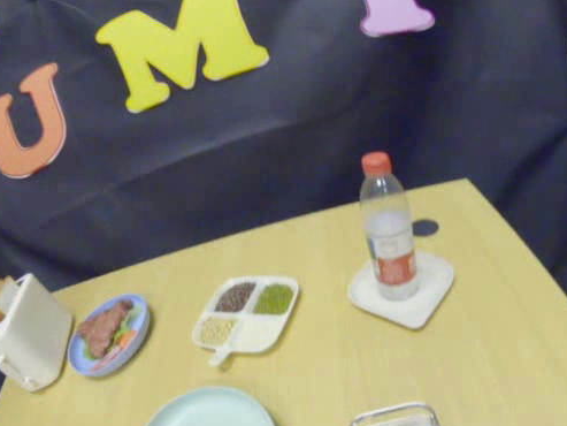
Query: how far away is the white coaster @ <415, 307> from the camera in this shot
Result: Approximately 46.3cm.
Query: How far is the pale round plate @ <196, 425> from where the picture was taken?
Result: Its depth is about 39.4cm.
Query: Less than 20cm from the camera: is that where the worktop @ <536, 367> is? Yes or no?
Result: no
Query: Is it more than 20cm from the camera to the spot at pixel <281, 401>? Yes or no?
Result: yes
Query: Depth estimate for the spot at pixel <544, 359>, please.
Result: The camera is 31.9cm from the spot at pixel <544, 359>.
